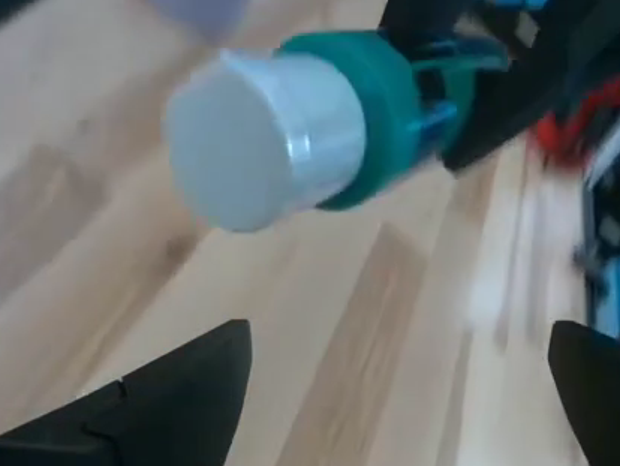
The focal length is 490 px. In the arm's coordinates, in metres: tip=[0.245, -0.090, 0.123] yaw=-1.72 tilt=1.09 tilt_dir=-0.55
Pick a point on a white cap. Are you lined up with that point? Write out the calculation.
White cap: at (265, 132)
Going straight down, the gripper lands at: (189, 449)
Gap right in the picture ≈ -0.050 m, ignoring height (the point only appears right of the landing spot because of the viewpoint)
Gap up in the picture ≈ 0.015 m
Picture right, in the arm's axes = (cos(yaw), sin(yaw)) = (cos(-1.72), sin(-1.72)) = (-0.149, -0.989)
Picture up, in the arm's axes = (-sin(yaw), cos(yaw)) = (0.989, -0.149)
Move = gap right × picture right + gap up × picture up = -0.050 × (-0.149, -0.989) + 0.015 × (0.989, -0.149) = (0.022, 0.047) m
Target = tip + move = (0.245, -0.090) + (0.022, 0.047) = (0.267, -0.043) m
Distance to move = √(0.022² + 0.047²) = 0.052 m
Lined up (within 0.02 m)? 0.052 ≥ 0.02, so no
